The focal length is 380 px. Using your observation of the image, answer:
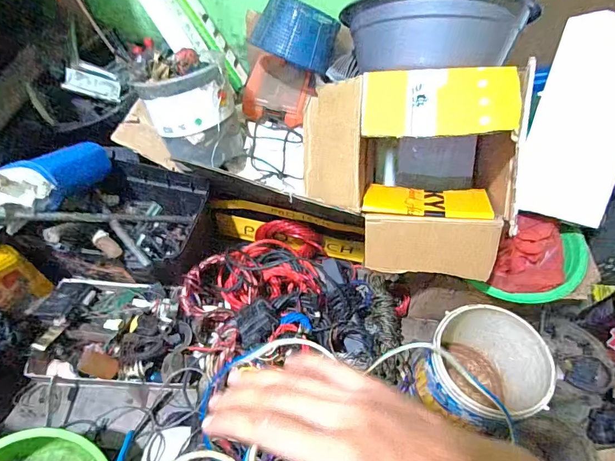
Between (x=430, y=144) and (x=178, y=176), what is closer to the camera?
(x=430, y=144)

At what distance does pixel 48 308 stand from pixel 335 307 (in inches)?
21.09

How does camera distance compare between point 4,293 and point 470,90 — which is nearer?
point 470,90

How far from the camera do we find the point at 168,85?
64.7 centimetres

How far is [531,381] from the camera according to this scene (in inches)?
25.27

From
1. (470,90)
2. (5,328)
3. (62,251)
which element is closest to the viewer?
(470,90)

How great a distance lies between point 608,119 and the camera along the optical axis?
657 mm

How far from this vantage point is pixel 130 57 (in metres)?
0.88

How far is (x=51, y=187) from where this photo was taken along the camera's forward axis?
0.59 m

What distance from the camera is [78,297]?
0.74 m

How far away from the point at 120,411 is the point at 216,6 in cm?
86.1

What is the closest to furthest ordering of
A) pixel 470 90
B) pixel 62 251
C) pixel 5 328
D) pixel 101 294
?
pixel 470 90
pixel 5 328
pixel 62 251
pixel 101 294

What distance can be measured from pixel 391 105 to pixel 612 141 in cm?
42.2

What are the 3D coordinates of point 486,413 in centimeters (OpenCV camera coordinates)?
(26.4, 27.1, 54.8)

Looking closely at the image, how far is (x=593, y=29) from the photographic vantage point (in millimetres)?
667

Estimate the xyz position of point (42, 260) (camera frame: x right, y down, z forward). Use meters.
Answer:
(-0.528, 0.062, 0.759)

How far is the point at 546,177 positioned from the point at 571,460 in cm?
48.3

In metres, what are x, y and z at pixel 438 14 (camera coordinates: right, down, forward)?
(0.196, -0.319, 0.597)

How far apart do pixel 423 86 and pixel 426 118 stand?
50 millimetres

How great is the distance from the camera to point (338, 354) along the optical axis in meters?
0.67

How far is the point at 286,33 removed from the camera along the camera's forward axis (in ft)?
2.40

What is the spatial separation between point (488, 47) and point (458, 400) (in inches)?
21.24

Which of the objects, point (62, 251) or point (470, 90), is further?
point (62, 251)
